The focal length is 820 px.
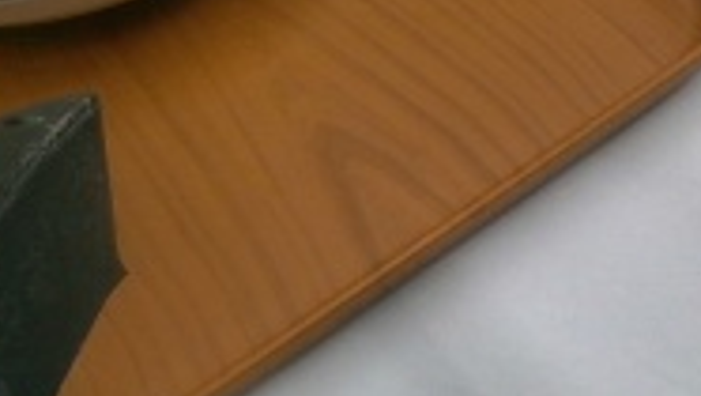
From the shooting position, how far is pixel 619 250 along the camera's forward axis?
7.21 inches

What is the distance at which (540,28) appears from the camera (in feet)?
0.73

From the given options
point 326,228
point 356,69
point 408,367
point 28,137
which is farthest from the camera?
point 356,69

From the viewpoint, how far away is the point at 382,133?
8.22 inches

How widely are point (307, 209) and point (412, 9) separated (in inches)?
2.92

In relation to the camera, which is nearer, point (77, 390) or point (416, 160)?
point (77, 390)

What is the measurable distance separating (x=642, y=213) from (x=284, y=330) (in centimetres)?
8.6

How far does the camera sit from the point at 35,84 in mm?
237

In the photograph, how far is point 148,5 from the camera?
0.822ft

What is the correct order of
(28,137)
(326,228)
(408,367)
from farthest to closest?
(326,228), (408,367), (28,137)

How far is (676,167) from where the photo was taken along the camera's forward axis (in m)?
0.20

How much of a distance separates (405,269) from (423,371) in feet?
0.07

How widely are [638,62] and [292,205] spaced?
0.10m

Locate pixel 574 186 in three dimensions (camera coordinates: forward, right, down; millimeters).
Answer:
(195, 54, -3)

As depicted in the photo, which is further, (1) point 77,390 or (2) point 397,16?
(2) point 397,16

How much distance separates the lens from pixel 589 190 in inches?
7.64

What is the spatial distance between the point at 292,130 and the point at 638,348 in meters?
0.10

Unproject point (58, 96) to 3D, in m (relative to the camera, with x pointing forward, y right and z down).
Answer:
(0.234, -0.082, -0.029)

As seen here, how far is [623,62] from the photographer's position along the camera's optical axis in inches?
8.38

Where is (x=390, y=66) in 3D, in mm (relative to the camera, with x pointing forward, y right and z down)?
(222, 11, -36)

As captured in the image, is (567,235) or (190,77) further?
(190,77)

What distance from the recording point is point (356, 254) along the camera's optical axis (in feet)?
0.62
